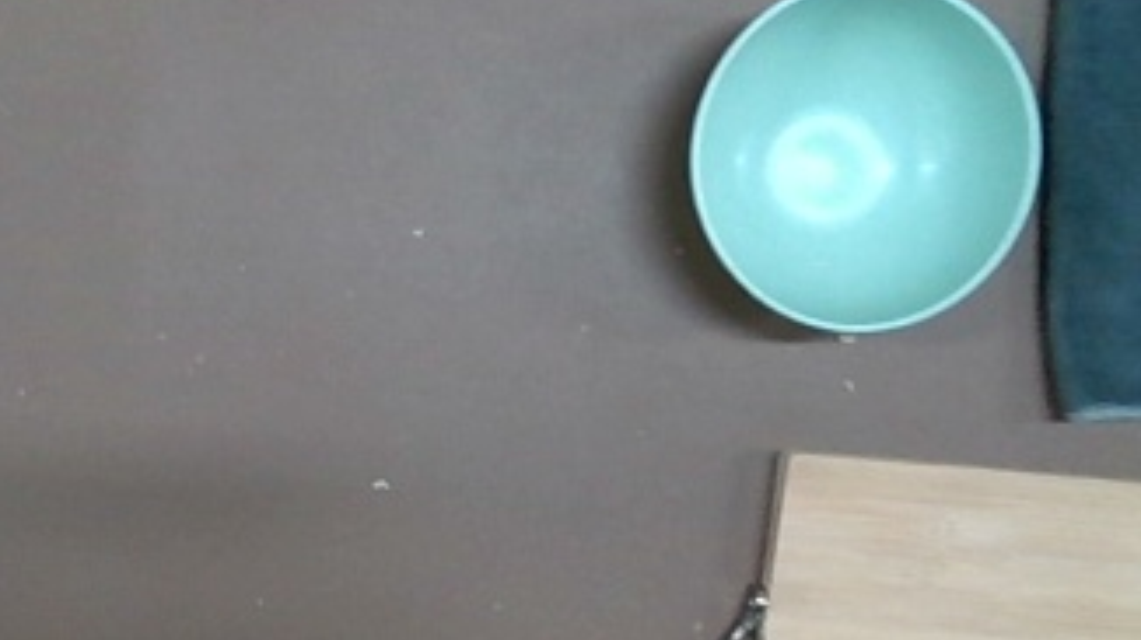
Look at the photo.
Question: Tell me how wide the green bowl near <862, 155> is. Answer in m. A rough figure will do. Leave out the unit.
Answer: 0.13

